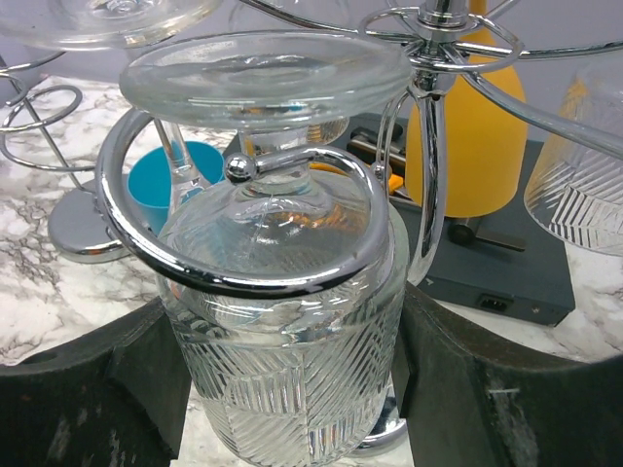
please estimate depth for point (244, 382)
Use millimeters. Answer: ~90mm
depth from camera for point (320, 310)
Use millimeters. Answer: ~80mm
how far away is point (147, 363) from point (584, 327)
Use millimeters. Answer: ~467mm
